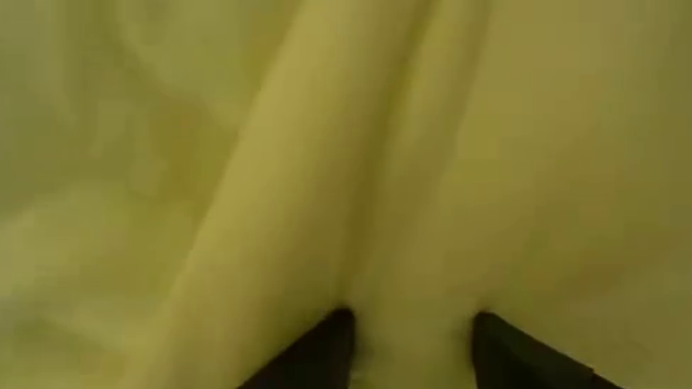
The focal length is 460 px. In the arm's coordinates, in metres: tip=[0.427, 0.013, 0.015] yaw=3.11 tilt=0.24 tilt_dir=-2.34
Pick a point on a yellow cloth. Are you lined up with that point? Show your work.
Yellow cloth: at (410, 304)
Spot straight below the gripper: (416, 335)
Offset right in the picture ≈ -0.001 m
Offset up in the picture ≈ 0.008 m
Picture right, in the arm's axes = (cos(yaw), sin(yaw)) = (cos(3.11), sin(3.11)) = (-1.000, 0.032)
Picture up, in the arm's axes = (-sin(yaw), cos(yaw)) = (-0.032, -1.000)
Move = offset right × picture right + offset up × picture up = -0.001 × (-1.000, 0.032) + 0.008 × (-0.032, -1.000) = (0.001, -0.008) m
Goal = tip + move = (0.427, 0.013) + (0.001, -0.008) = (0.428, 0.005) m
Length of the move = √(0.001² + (-0.008)²) = 0.008 m
Lined up (within 0.02 m)? 0.008 < 0.02, so yes
